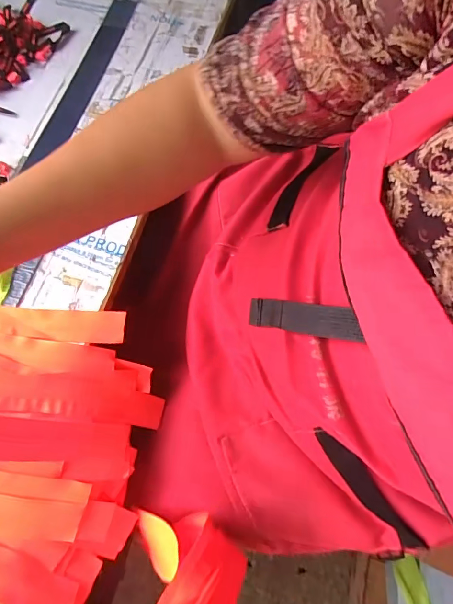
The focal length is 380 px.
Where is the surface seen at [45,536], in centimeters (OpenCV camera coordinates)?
(-16.1, 20.4, 35.2)

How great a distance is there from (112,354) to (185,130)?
0.24 m

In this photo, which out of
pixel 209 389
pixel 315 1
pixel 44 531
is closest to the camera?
pixel 315 1

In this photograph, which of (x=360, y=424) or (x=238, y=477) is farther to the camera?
(x=238, y=477)

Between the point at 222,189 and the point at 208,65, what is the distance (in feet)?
0.66

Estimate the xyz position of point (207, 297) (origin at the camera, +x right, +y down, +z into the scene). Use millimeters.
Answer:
(-23, -7, 439)

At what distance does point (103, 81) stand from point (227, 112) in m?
0.32

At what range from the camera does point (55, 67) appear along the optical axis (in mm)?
497

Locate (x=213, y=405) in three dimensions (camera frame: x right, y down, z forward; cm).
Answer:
(-1.5, 10.6, 41.6)

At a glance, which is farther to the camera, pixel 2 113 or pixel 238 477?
pixel 2 113

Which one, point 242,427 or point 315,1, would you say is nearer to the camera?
point 315,1

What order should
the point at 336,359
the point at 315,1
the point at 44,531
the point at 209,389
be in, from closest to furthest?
the point at 315,1 < the point at 336,359 < the point at 44,531 < the point at 209,389

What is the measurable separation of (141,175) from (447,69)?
0.20m

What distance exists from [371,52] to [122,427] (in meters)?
0.37

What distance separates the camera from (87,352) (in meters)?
0.39

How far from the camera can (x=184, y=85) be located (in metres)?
0.28

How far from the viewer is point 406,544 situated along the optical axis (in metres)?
0.38

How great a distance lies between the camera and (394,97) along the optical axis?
0.671 ft

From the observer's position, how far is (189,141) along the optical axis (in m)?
0.28

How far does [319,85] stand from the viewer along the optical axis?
8.82 inches

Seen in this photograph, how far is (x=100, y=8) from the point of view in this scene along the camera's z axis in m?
0.52

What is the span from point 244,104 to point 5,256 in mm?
197

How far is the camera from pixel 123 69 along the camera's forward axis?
49.5 centimetres
